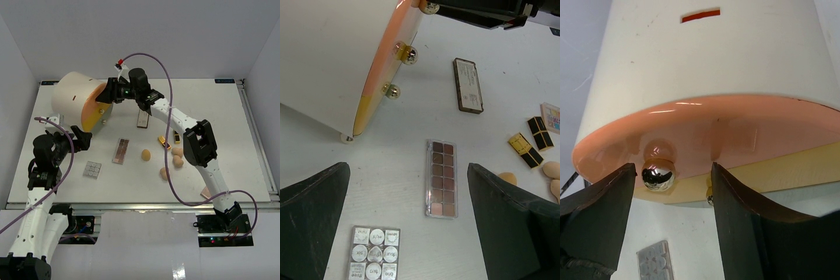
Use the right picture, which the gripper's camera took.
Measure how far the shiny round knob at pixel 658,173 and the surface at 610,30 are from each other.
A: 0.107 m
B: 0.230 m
A
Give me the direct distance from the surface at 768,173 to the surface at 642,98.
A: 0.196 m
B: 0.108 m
B
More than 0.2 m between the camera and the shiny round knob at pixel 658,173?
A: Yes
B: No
B
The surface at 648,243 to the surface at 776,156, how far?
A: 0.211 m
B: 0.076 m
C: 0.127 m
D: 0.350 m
D
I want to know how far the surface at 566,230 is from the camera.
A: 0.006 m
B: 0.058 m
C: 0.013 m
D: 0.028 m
B
